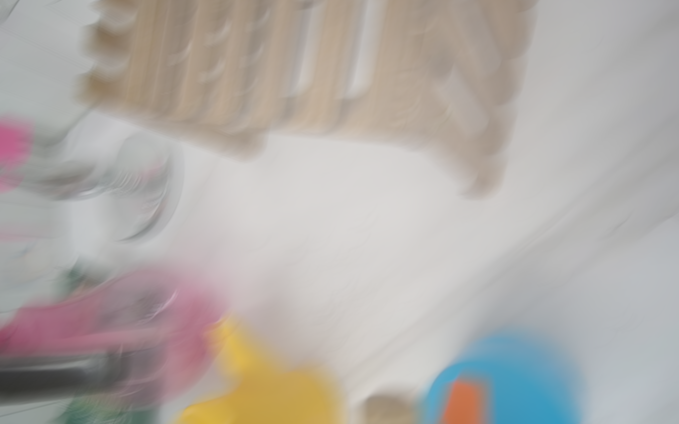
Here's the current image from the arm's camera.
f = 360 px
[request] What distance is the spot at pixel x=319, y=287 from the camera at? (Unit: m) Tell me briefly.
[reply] 0.382 meters.
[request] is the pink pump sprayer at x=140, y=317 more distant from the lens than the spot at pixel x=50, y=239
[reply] nope
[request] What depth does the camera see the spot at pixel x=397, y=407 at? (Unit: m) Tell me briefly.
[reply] Close to 0.064 meters.
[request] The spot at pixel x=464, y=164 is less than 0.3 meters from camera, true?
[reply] yep
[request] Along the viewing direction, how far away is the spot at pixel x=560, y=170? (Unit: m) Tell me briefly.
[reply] 0.260 meters or so.
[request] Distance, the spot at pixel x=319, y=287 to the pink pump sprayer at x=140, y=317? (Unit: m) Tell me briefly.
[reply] They're about 0.192 meters apart.
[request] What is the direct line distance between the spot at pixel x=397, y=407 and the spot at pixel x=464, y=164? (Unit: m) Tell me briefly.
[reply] Estimated: 0.177 meters.
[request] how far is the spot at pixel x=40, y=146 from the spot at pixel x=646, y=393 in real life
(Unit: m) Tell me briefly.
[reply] Estimated: 1.026 meters.
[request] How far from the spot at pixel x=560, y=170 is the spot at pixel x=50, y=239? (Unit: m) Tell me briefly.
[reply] roughly 0.560 meters
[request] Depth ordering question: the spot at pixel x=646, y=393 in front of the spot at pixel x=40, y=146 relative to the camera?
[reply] yep
